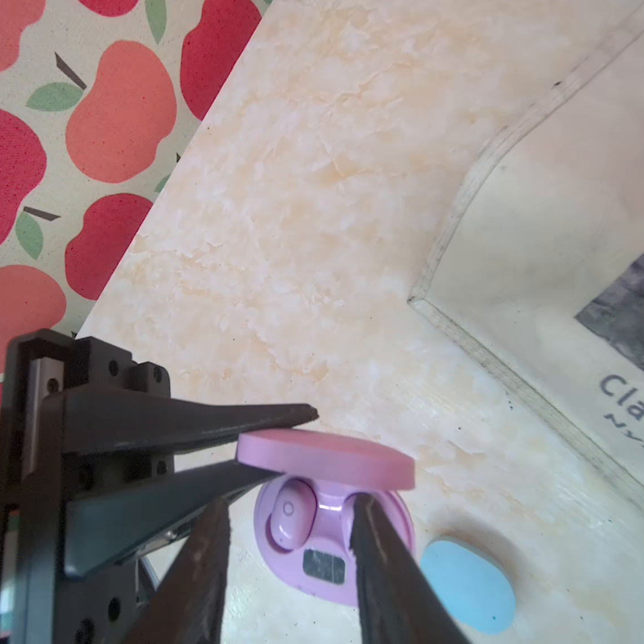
Check whether the end effector's approach axis comes within 0.01 meters of the off-centre earbud seen at (293, 513).
[A] Yes [B] No
Answer: [B]
In gripper-forward terms, how far away is the off-centre earbud seen at (293, 513) from the tips in m?
Answer: 0.019 meters
